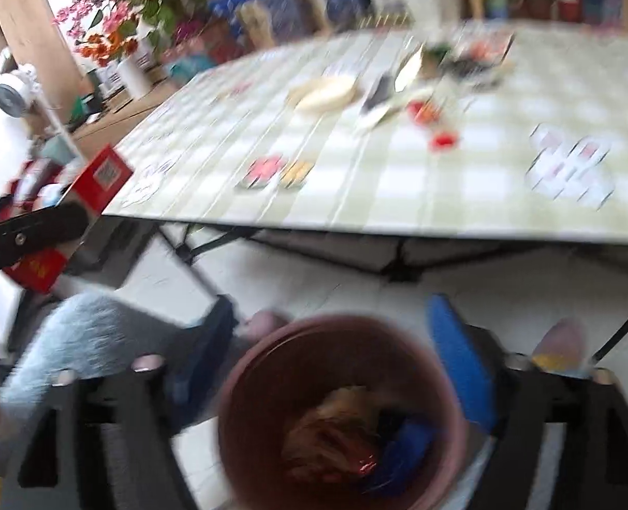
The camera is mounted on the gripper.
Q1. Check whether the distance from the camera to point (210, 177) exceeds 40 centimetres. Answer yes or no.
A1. no

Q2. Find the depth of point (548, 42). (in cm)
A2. approximately 32.7 centimetres

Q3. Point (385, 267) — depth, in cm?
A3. approximately 41.0 centimetres

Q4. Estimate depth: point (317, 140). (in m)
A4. approximately 0.309 metres

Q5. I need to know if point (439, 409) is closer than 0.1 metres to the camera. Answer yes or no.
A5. no

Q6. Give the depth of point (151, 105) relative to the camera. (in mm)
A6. approximately 958 millimetres

